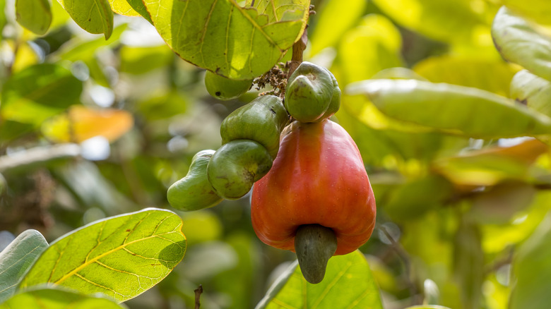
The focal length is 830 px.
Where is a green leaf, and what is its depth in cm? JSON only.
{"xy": [114, 255], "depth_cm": 42.5}
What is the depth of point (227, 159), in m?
0.393
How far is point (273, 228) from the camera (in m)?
0.424
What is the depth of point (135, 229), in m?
0.415
